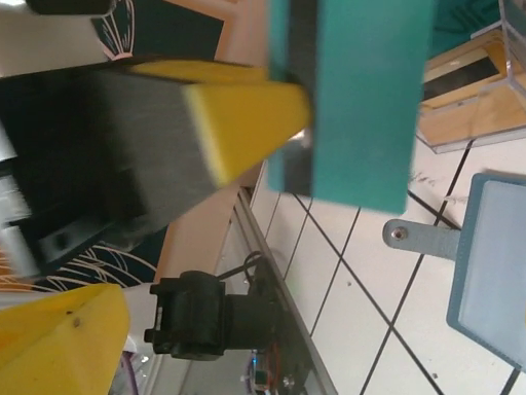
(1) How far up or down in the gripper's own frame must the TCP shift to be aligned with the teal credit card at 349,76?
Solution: up by 0.035 meters
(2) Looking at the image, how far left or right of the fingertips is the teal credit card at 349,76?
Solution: right by 0.008 meters
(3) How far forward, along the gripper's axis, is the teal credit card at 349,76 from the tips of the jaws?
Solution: 0.062 meters
